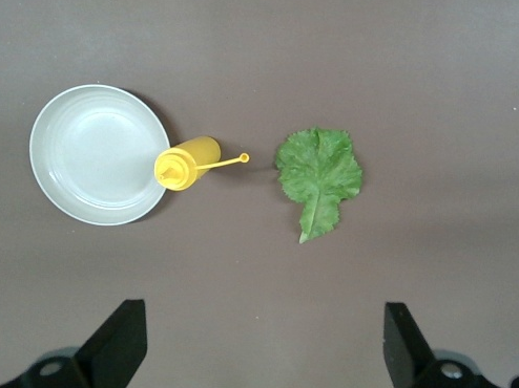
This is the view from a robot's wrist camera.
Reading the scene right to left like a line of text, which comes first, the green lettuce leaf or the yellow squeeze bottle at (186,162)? The green lettuce leaf.
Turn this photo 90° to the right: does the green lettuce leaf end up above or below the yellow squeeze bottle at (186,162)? Below.
